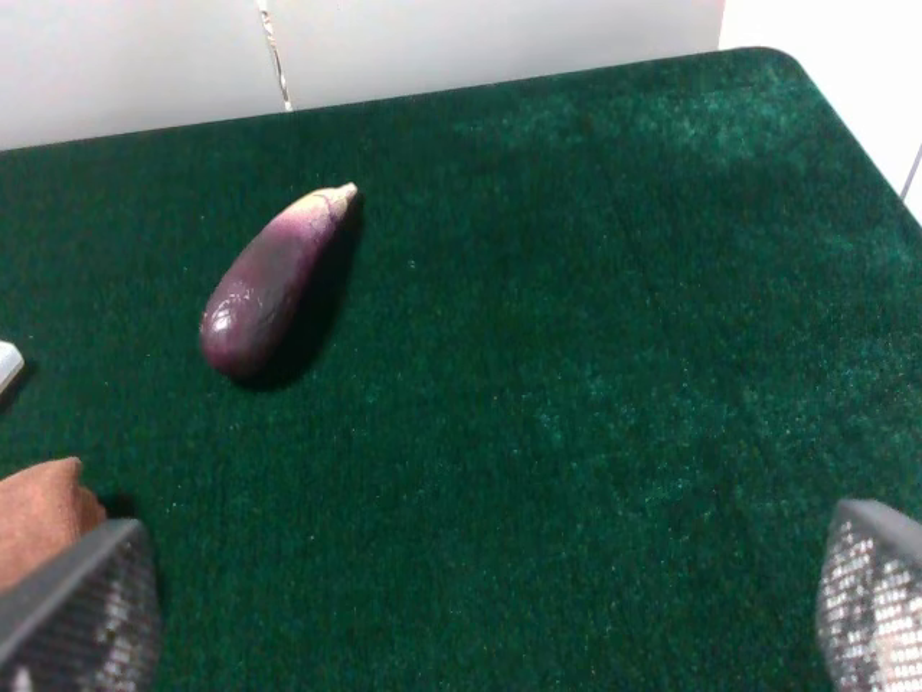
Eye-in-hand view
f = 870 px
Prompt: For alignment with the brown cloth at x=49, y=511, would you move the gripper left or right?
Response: left

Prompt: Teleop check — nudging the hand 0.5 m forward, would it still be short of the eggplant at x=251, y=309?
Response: No

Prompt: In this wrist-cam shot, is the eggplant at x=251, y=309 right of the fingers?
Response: No

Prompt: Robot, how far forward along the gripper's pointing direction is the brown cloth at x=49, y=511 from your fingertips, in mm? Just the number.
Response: 240

